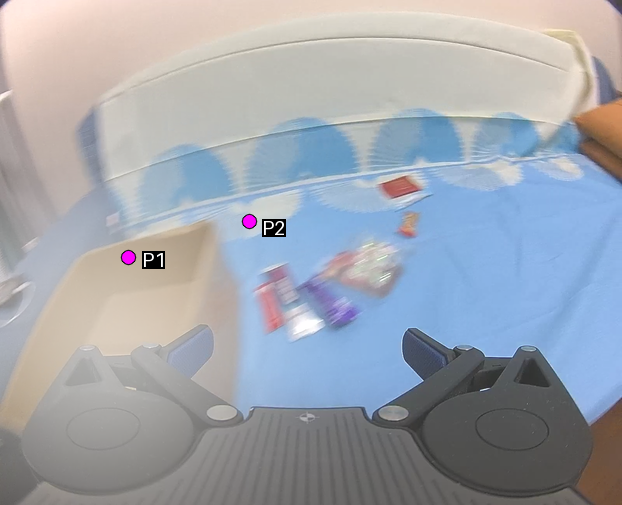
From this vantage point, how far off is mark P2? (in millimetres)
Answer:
638
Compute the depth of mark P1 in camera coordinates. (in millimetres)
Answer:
430
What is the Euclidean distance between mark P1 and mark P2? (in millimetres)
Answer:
283
